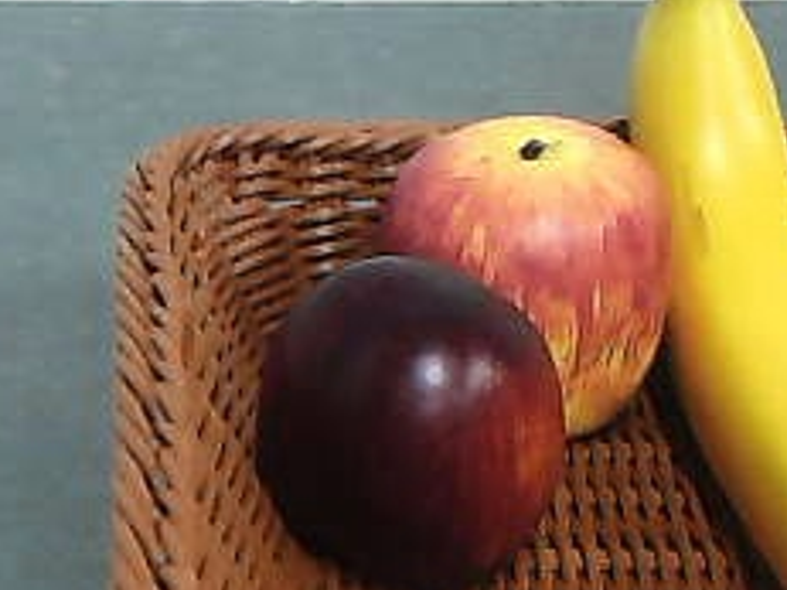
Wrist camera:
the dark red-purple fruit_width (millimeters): 64
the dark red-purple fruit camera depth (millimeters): 295
